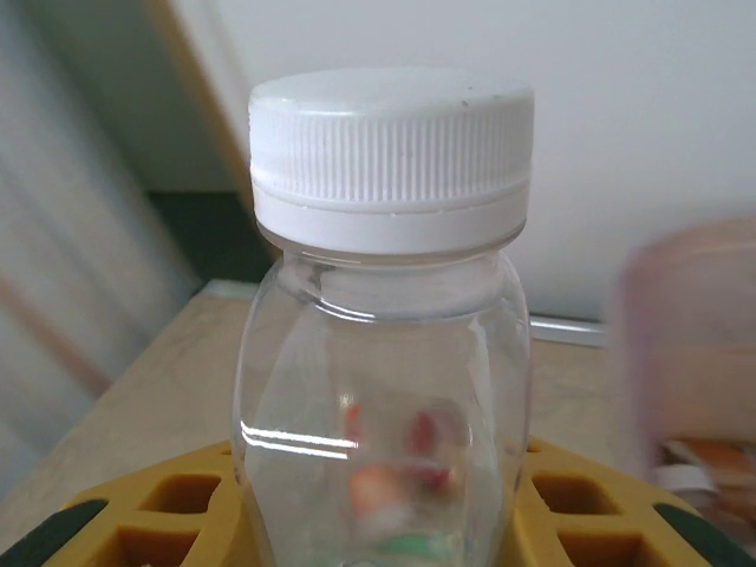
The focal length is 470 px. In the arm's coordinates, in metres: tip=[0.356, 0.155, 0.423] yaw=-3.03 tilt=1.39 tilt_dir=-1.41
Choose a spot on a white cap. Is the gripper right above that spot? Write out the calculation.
White cap: pixel (376, 160)
Going straight down, the gripper lands at: (378, 448)
Offset right in the picture ≈ 0.016 m
Offset up in the picture ≈ -0.006 m (as if seen from straight overhead; perspective puts the point's pixel above the landing spot)
Picture right, in the arm's axes = (cos(yaw), sin(yaw)) = (cos(-3.03), sin(-3.03)) = (-0.994, -0.111)
Picture up, in the arm's axes = (-sin(yaw), cos(yaw)) = (0.111, -0.994)
Move = offset right × picture right + offset up × picture up = 0.016 × (-0.994, -0.111) + (-0.006) × (0.111, -0.994) = (-0.017, 0.004) m
New position = tip + move = (0.356, 0.155) + (-0.017, 0.004) = (0.339, 0.159) m
Distance to move = √((-0.017)² + 0.004²) = 0.017 m
Lined up (within 0.02 m)? 0.017 < 0.02, so yes
